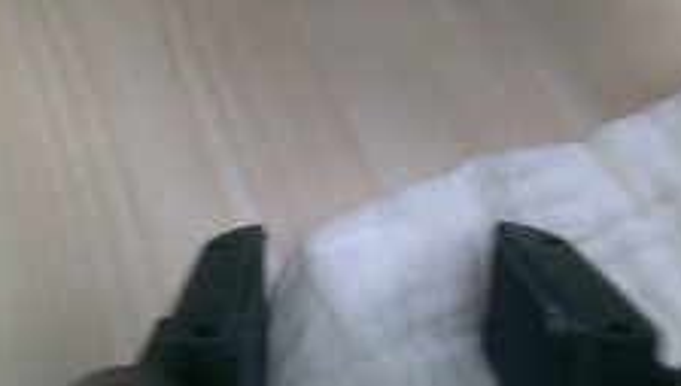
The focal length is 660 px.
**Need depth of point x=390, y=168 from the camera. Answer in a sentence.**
From the lens, point x=390, y=168 is about 12.9 centimeters away.

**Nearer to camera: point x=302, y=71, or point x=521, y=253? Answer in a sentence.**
Comparing how far point x=302, y=71 and point x=521, y=253 are from the camera, the nearer is point x=521, y=253.

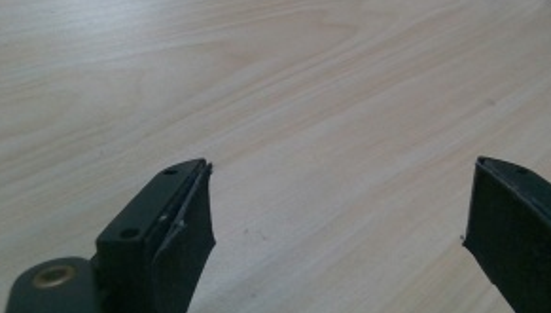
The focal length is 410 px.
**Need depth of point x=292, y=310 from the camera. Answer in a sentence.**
From the lens, point x=292, y=310 is about 14.8 centimeters away.

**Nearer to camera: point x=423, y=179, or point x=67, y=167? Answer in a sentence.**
Comparing how far point x=423, y=179 and point x=67, y=167 are from the camera, the nearer is point x=67, y=167.

